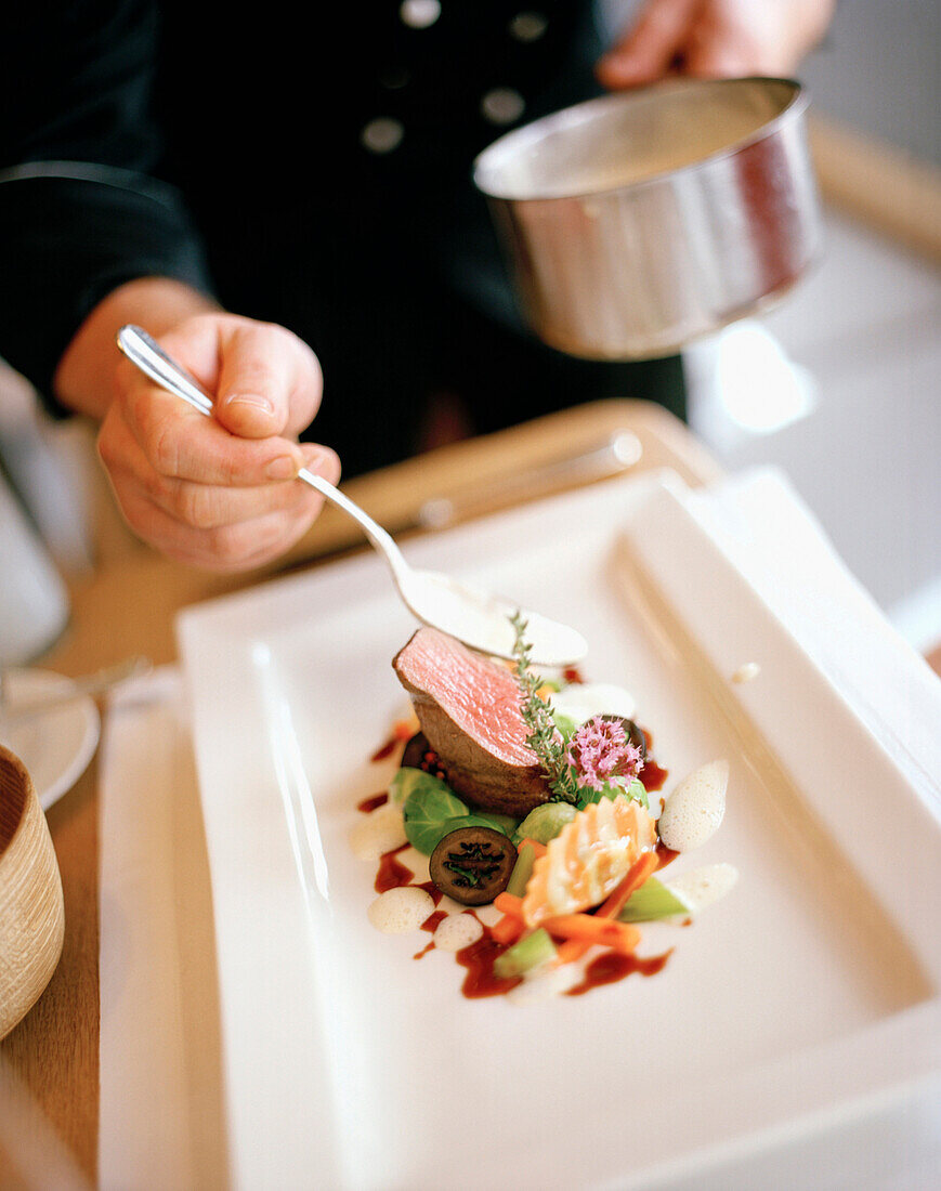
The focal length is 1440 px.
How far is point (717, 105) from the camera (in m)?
0.620
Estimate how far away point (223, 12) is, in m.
0.722
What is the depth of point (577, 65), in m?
0.778
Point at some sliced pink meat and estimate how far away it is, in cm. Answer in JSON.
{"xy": [473, 723], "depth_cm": 50.4}
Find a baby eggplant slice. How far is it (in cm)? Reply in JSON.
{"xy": [472, 864], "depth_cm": 48.3}
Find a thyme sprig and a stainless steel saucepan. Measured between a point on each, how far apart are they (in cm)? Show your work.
Thyme sprig: pixel (540, 721), depth: about 49.5 cm
Stainless steel saucepan: pixel (655, 212), depth: about 54.4 cm
Offset across the image: about 19.3 cm
Depth offset = 54.4 - 49.5 = 4.9 cm
Straight-line distance = sqrt(offset across the image^2 + depth offset^2) = sqrt(19.3^2 + 4.9^2) = 19.9 cm
